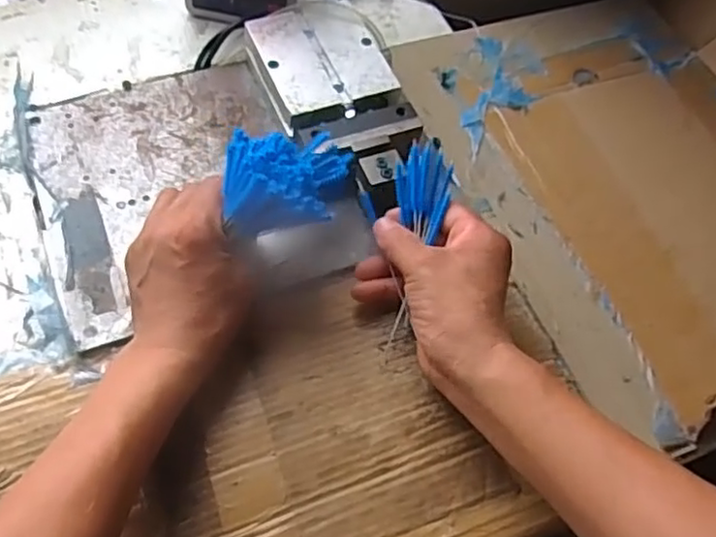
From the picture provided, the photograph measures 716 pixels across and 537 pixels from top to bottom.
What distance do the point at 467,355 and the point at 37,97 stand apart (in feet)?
1.37

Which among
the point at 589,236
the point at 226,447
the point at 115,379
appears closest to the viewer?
the point at 115,379

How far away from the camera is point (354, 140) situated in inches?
19.56

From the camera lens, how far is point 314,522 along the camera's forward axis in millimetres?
402

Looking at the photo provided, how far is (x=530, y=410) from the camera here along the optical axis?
37.1cm

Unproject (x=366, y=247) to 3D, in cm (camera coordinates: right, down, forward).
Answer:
(0.4, -1.5, 49.3)

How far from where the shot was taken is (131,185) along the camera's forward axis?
1.639 feet

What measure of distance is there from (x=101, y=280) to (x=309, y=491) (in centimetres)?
20.8

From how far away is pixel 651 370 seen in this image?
1.600ft

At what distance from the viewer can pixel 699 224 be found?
558mm

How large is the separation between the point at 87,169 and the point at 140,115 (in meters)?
0.07

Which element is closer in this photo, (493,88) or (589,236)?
(589,236)

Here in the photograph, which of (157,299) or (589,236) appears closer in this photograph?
(157,299)

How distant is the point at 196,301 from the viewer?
0.39 metres

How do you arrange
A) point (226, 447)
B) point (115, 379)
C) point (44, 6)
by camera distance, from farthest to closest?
1. point (44, 6)
2. point (226, 447)
3. point (115, 379)

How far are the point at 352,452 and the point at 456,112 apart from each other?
0.31 meters

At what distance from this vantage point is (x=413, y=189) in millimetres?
465

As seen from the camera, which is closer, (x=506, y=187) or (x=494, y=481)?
(x=494, y=481)

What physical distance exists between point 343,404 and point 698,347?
10.35 inches

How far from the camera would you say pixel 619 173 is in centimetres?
57.6

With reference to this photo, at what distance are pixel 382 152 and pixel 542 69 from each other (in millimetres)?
221

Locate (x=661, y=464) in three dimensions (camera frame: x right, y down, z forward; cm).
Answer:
(15.1, 10.0, 34.7)

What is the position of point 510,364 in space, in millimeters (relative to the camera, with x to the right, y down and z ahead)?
(84, 56, 383)
